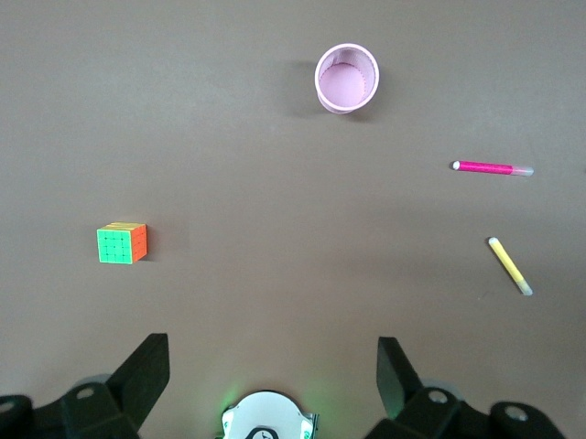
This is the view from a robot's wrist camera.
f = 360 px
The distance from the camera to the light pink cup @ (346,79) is 580 millimetres.
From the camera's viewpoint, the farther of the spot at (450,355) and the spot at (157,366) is the spot at (450,355).
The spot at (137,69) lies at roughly 598 millimetres from the camera.
